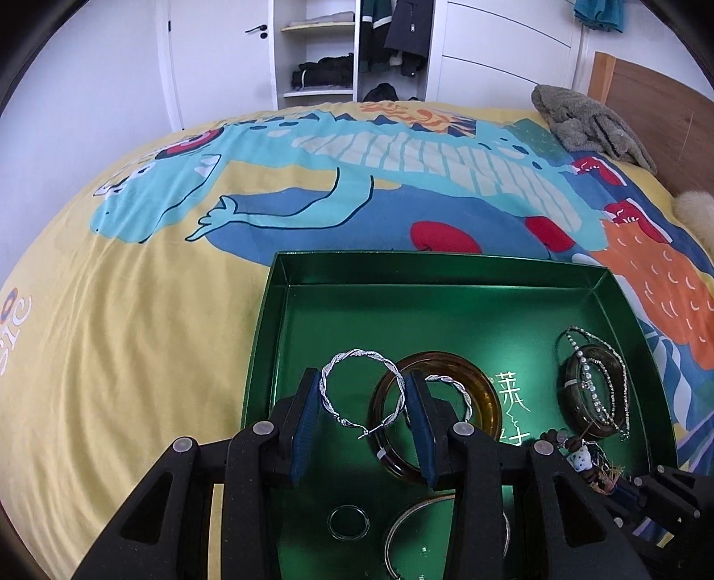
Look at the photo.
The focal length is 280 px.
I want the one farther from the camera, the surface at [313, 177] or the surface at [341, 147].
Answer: surface at [341, 147]
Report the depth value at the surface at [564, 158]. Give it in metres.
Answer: 0.414
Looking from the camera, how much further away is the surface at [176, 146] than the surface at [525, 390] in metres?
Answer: 0.334
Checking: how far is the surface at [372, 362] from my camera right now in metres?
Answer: 0.164
